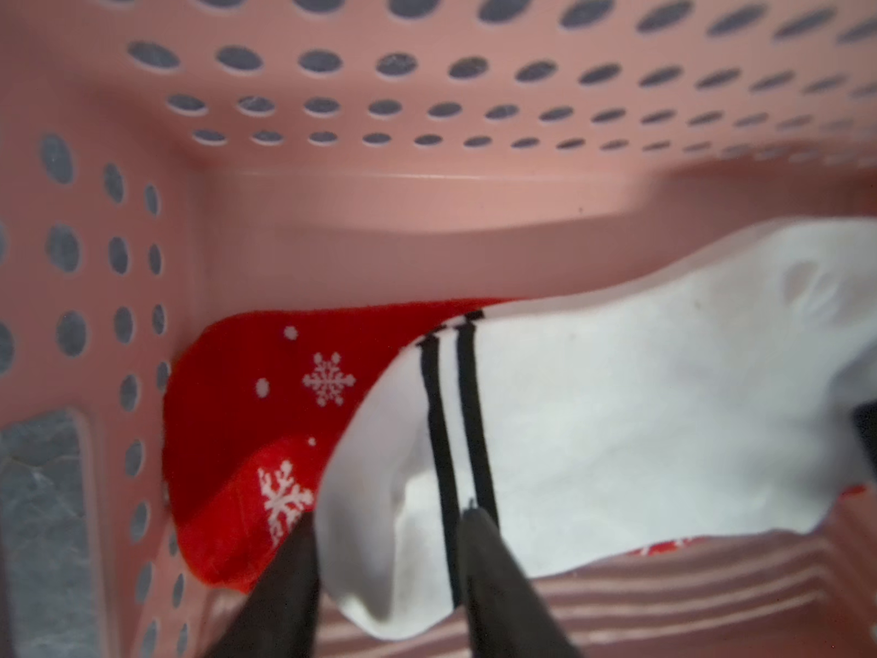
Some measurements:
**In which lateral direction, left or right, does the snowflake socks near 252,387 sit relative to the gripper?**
Left.

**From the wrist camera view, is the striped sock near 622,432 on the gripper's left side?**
No.

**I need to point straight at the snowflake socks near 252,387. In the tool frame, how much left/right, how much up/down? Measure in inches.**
Left: 1.6in, up: 0.9in.

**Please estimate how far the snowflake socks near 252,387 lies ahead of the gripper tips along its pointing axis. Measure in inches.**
1.1in.

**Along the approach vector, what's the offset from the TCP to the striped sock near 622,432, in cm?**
3.3cm.

